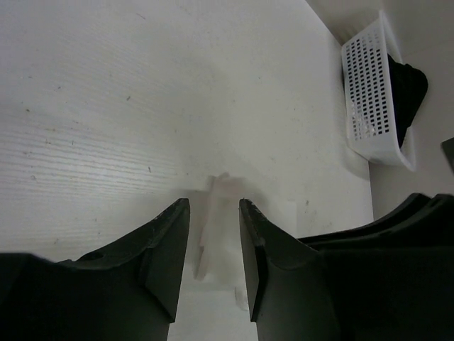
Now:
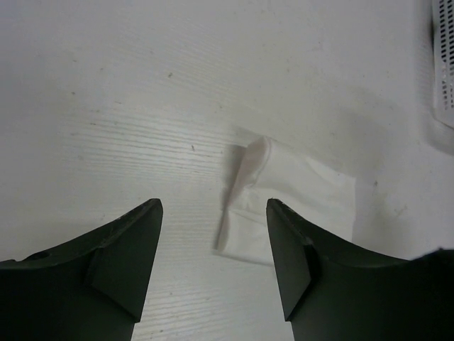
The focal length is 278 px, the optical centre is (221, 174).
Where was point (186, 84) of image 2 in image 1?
[143, 107]
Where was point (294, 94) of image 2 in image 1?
[239, 121]
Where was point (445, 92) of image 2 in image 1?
[354, 126]
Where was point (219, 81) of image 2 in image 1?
[174, 106]
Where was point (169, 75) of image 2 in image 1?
[128, 98]
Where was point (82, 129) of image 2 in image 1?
[36, 148]
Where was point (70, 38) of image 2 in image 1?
[26, 54]
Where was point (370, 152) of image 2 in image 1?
[302, 175]
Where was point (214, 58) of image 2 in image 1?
[170, 85]
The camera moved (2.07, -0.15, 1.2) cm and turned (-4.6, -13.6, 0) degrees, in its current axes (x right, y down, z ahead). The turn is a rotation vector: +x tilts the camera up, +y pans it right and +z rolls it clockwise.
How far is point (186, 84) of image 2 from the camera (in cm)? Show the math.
Match in image 1: (143, 107)
Lens distortion: small
With the camera's turn undone = (143, 107) rotated by (4.6, 13.6, 0) degrees = (210, 86)
Shift in x = 210 - 186 = 24 px
Pixels from centre = 210 - 221 = -11 px
Depth = (focal length · move right - pixels from centre · move ahead) / shift = (278 · 2.07 - (-11) · 1.2) / 24 = (575.46 - (-13.2)) / 24 = 588.66 / 24 = 24.5 cm
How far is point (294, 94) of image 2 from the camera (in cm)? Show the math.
Match in image 1: (239, 121)
Lens distortion: small
With the camera's turn undone = (239, 121) rotated by (4.6, 13.6, 0) degrees = (309, 94)
Shift in x = 309 - 294 = 15 px
Pixels from centre = 309 - 221 = 88 px
Depth = (focal length · move right - pixels from centre · move ahead) / shift = (278 · 2.07 - 88 · 1.2) / 15 = (575.46 - 105.6) / 15 = 469.86 / 15 = 31.3 cm
